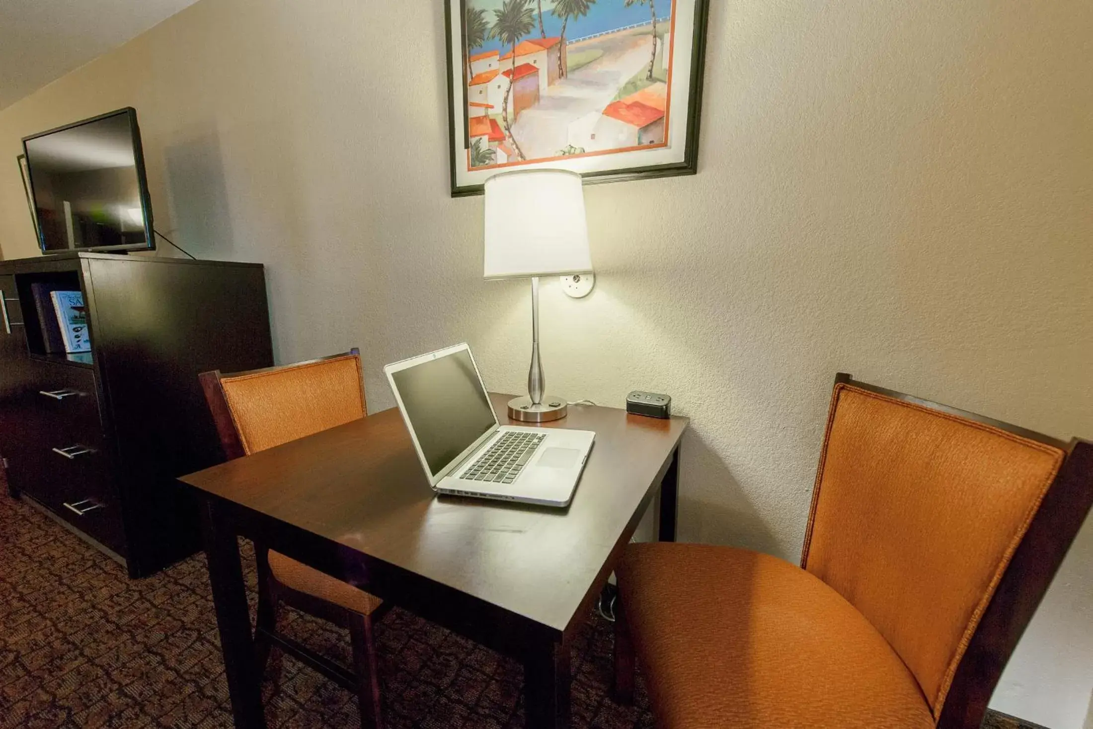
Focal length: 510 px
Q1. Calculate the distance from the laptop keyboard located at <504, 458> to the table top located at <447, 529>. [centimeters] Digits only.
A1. 24.7

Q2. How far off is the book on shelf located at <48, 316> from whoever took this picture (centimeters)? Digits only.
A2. 200.5

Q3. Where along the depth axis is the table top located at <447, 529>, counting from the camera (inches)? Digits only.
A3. 33.7

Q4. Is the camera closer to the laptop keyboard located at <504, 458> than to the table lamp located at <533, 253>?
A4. Yes

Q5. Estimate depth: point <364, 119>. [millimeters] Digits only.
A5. 1825

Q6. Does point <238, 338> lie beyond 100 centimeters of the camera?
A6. Yes

